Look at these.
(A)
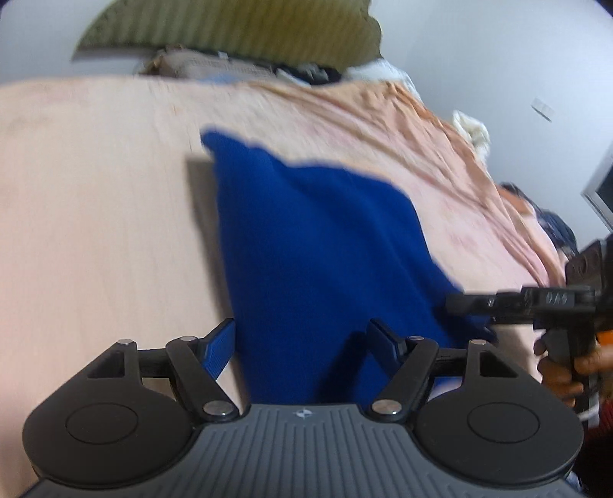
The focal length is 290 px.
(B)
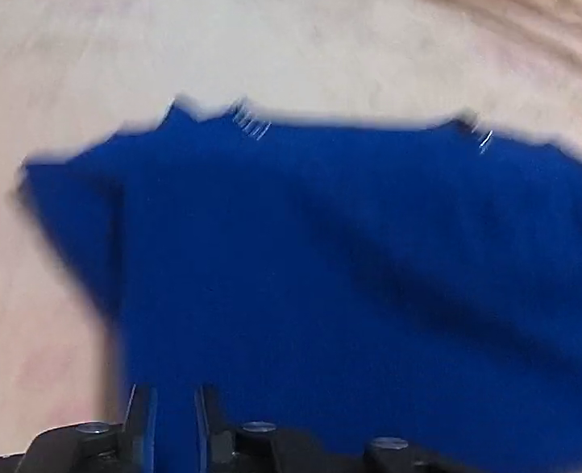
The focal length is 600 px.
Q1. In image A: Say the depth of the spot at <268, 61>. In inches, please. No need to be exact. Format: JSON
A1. {"value_in": 50}

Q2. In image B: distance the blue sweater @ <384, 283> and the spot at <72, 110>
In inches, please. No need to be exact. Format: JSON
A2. {"value_in": 9}

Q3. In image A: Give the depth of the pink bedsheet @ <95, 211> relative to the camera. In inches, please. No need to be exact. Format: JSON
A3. {"value_in": 7}

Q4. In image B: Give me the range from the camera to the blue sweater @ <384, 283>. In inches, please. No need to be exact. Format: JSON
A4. {"value_in": 11}

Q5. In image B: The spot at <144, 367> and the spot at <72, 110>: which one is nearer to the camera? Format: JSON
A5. {"value": "spot at <144, 367>"}

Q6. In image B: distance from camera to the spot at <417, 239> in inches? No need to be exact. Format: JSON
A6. {"value_in": 12}

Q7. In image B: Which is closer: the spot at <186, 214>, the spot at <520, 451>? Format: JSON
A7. {"value": "spot at <520, 451>"}

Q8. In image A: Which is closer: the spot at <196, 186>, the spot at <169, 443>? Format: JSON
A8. {"value": "spot at <169, 443>"}

